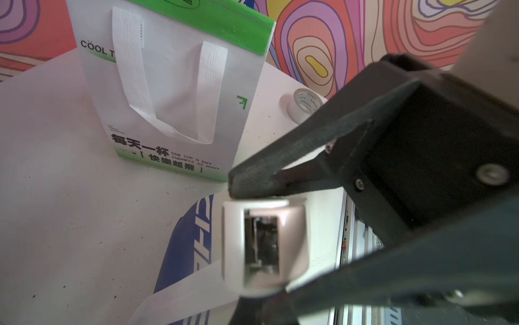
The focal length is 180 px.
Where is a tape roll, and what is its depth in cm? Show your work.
Pixel: (305, 103)
Edges: (288, 115), (315, 92)
Apparent size = sqrt((315 - 288)**2 + (115 - 92)**2) = 35 px
Real size ~ 10.8 cm
Distance = focal length * real size / apparent size = 180 * 10.8 / 35 = 55.5 cm
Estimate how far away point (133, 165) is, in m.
0.332
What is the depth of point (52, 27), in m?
0.372
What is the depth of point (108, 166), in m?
0.319
